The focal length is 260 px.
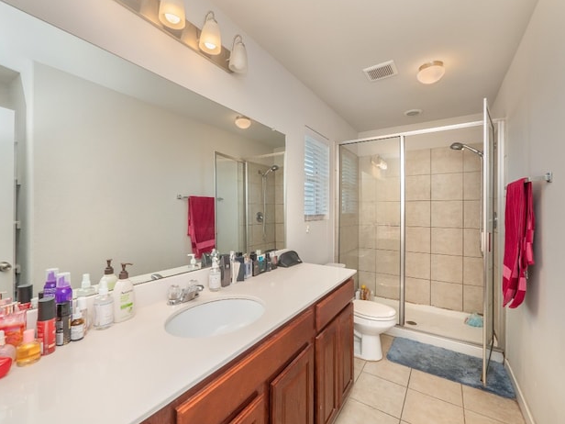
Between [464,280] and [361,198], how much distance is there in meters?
1.49

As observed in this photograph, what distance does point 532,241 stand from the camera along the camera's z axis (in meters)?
1.36

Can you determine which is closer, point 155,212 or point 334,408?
point 155,212

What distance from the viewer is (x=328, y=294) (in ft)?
4.61

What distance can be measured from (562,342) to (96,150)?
2.09 meters

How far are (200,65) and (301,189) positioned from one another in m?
1.23

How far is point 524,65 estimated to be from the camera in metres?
1.63

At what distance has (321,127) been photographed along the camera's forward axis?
2.63 meters

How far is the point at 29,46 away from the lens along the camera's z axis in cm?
85

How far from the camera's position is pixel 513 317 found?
1916 mm

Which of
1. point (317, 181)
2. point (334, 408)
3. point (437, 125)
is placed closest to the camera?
point (334, 408)

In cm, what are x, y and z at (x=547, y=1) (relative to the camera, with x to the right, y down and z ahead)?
(131, -104, 127)

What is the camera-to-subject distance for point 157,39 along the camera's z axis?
1185mm

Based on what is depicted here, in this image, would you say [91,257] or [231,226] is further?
[231,226]

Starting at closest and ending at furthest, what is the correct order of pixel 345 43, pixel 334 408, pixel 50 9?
pixel 50 9, pixel 334 408, pixel 345 43

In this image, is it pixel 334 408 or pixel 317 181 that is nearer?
pixel 334 408

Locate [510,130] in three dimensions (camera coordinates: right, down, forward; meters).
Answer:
(1.79, -0.64, 2.01)

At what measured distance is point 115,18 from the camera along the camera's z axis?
1.04 meters

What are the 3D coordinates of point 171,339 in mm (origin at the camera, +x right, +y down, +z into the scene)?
(-358, 411, 832)

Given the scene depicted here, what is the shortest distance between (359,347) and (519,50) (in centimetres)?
252

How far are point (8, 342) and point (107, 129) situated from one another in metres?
0.77

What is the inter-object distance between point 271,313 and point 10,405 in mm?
727

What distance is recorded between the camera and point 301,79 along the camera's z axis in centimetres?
224
